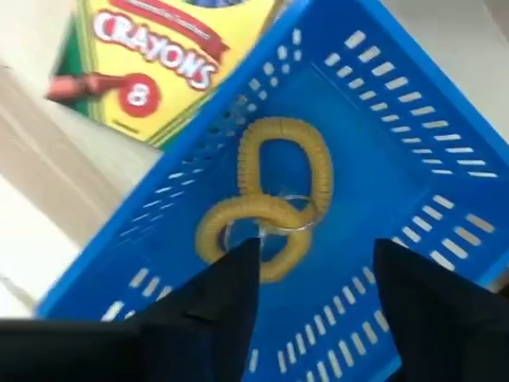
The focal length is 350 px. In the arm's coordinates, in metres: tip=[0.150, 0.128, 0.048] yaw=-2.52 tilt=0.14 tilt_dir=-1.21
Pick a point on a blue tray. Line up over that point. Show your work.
Blue tray: pixel (424, 159)
Going straight down, the gripper lands at: (305, 210)
Gap right in the picture ≈ 0.054 m
Gap up in the picture ≈ 0.023 m
Picture right, in the arm's axes = (cos(yaw), sin(yaw)) = (cos(-2.52), sin(-2.52)) = (-0.813, -0.582)
Picture up, in the arm's axes = (-sin(yaw), cos(yaw)) = (0.582, -0.813)
Move = gap right × picture right + gap up × picture up = 0.054 × (-0.813, -0.582) + 0.023 × (0.582, -0.813) = (-0.031, -0.050) m
New position = tip + move = (0.150, 0.128) + (-0.031, -0.050) = (0.119, 0.078) m
Distance to move = √((-0.031)² + (-0.050)²) = 0.059 m
Lined up before moving (within 0.02 m)? 0.059 ≥ 0.02, so no
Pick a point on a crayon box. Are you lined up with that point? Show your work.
Crayon box: pixel (153, 58)
Going straight down, the gripper lands at: (305, 210)
Gap right in the picture ≈ -0.064 m
Gap up in the picture ≈ 0.064 m
Picture right, in the arm's axes = (cos(yaw), sin(yaw)) = (cos(-2.52), sin(-2.52)) = (-0.813, -0.582)
Picture up, in the arm's axes = (-sin(yaw), cos(yaw)) = (0.582, -0.813)
Move = gap right × picture right + gap up × picture up = -0.064 × (-0.813, -0.582) + 0.064 × (0.582, -0.813) = (0.089, -0.015) m
New position = tip + move = (0.150, 0.128) + (0.089, -0.015) = (0.239, 0.113) m
Distance to move = √(0.089² + (-0.015)²) = 0.090 m
Lined up (within 0.02 m)? 0.090 ≥ 0.02, so no
